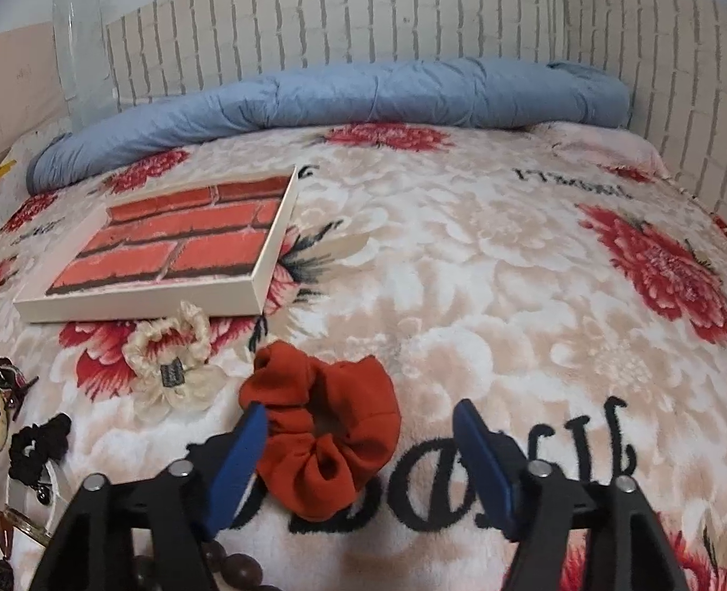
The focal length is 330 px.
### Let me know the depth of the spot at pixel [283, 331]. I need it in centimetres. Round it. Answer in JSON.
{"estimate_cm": 23}

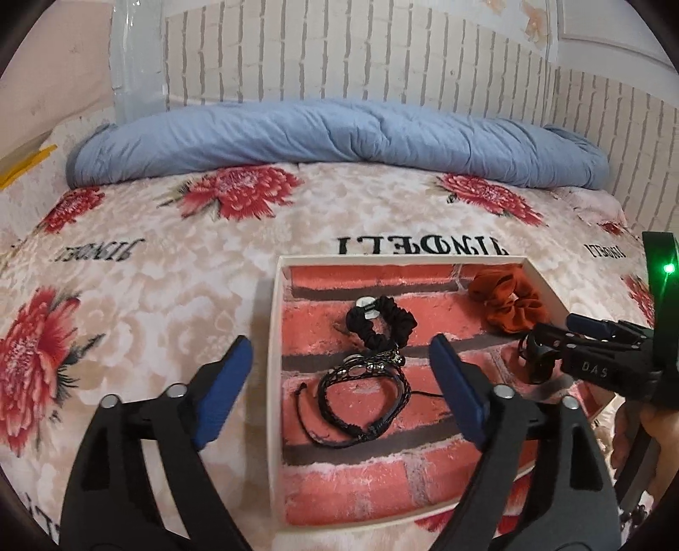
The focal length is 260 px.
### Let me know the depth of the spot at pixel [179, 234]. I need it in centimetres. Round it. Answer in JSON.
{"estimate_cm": 34}

